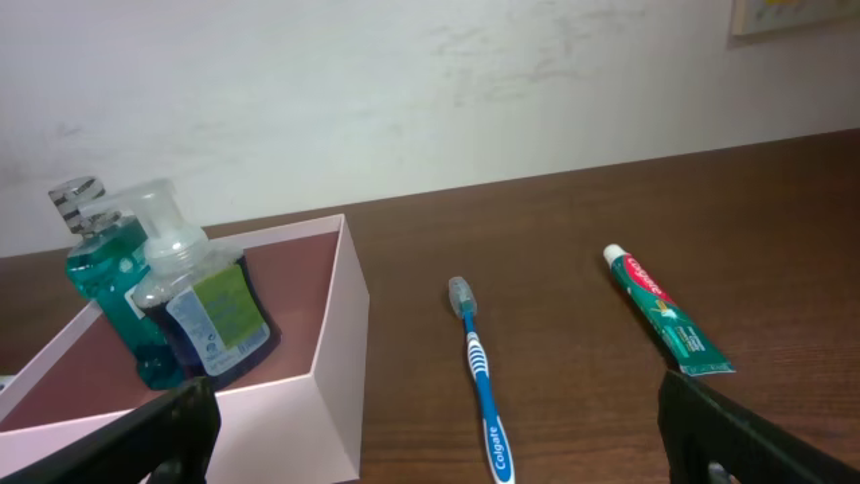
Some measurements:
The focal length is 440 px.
Q: Which half of the photo would a careless crop have to discard to lose the toothpaste tube, left or right?
A: right
Q: Does a rightward nudge carry the toothpaste tube away from the centre or toward the centre of the image?
A: away from the centre
